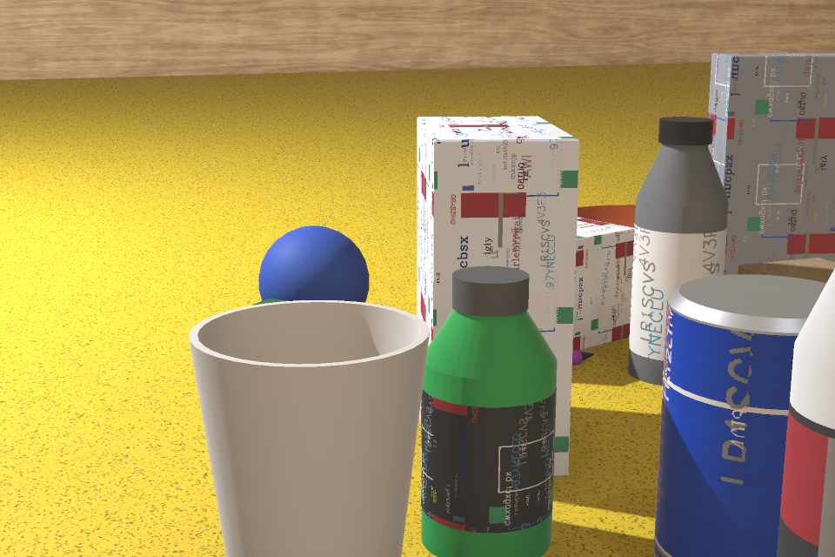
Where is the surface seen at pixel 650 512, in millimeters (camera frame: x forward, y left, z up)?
(507, -101, -101)

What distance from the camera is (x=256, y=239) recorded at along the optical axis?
1.07m

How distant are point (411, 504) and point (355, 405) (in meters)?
0.16

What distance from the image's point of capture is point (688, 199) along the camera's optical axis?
0.65 meters

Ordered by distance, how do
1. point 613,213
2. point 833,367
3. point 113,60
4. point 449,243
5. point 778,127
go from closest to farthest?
point 833,367
point 449,243
point 778,127
point 613,213
point 113,60

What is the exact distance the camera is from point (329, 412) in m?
0.37

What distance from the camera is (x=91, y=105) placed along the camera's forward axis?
7.832ft

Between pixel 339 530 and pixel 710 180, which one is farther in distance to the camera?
pixel 710 180

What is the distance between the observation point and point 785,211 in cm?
78.9

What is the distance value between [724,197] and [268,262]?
0.932 feet

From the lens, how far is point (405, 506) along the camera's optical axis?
40.9 cm

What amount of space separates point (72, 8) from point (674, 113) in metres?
1.73

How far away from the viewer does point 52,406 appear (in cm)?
63.5

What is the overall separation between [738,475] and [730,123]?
408 millimetres

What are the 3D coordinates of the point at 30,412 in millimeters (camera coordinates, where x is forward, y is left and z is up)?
(625, 208, -72)

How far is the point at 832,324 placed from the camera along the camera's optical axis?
32.3 centimetres

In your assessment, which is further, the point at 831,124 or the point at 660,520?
the point at 831,124
